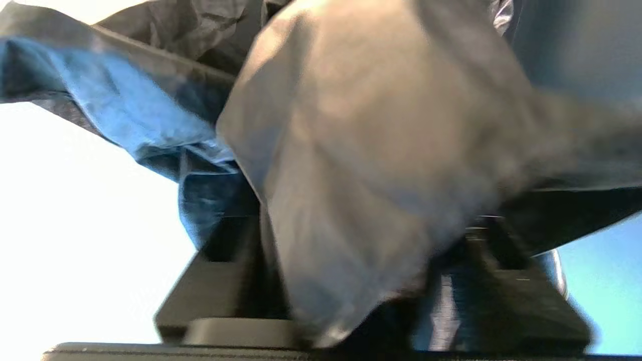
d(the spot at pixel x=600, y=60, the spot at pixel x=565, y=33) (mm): 38
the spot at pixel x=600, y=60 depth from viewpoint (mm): 277
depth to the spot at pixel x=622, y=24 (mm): 262
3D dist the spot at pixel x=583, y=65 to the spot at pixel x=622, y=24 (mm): 36
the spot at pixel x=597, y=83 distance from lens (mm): 281
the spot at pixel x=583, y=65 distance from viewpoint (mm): 285
